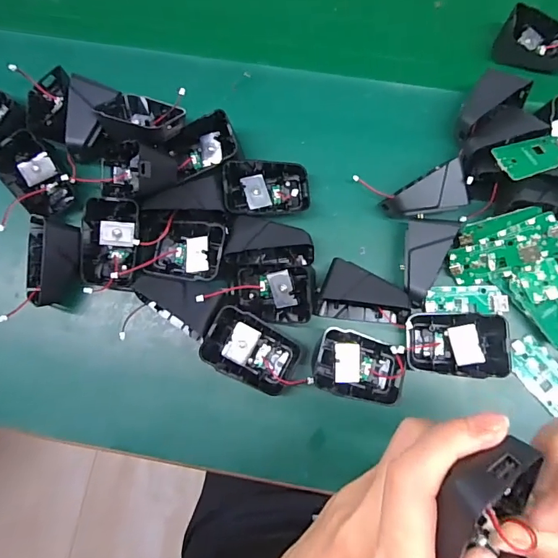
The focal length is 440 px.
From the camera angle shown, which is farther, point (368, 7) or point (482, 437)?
point (368, 7)

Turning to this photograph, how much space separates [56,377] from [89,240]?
109 mm

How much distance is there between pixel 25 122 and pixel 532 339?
0.459 metres

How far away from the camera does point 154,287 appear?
33.9cm

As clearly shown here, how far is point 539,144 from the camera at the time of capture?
333 millimetres

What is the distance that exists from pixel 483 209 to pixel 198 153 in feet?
0.817

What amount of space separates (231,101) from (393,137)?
152mm

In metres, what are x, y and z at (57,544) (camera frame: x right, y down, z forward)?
(-0.498, 0.590, 1.078)

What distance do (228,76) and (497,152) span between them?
24.5cm

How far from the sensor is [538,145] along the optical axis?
1.092 ft

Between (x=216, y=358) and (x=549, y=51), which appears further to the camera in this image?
(x=549, y=51)

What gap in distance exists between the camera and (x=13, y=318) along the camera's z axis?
1.178 ft

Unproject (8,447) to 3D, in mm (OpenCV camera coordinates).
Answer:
(-632, 386, 1098)

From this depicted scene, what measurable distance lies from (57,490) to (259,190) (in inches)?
41.50

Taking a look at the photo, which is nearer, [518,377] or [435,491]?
[435,491]

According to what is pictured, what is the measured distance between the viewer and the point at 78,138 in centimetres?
35.6

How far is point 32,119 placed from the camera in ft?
1.243

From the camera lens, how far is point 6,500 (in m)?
1.092

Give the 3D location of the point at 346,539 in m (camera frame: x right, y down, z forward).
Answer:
(0.027, 0.102, 0.186)

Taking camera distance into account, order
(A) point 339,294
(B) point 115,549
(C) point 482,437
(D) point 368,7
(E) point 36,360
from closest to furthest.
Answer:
(C) point 482,437
(A) point 339,294
(E) point 36,360
(D) point 368,7
(B) point 115,549

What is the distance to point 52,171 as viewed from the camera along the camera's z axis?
0.366 m

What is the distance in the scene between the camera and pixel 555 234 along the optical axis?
326 mm

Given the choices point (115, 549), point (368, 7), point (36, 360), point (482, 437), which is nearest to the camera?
point (482, 437)
